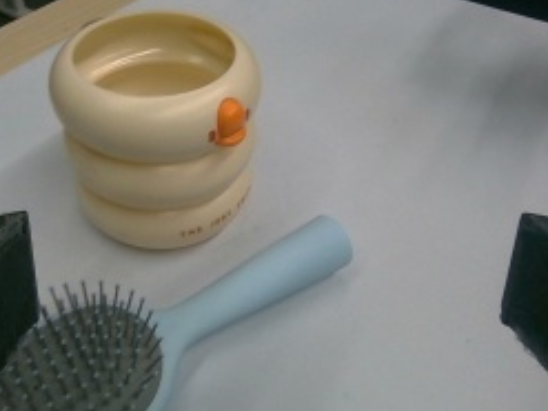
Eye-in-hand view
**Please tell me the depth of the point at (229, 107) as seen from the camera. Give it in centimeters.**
Approximately 21.2 cm.

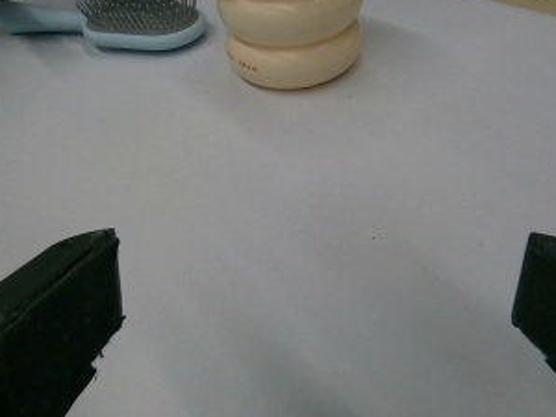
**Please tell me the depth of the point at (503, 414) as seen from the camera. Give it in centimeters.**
Approximately 14.4 cm.

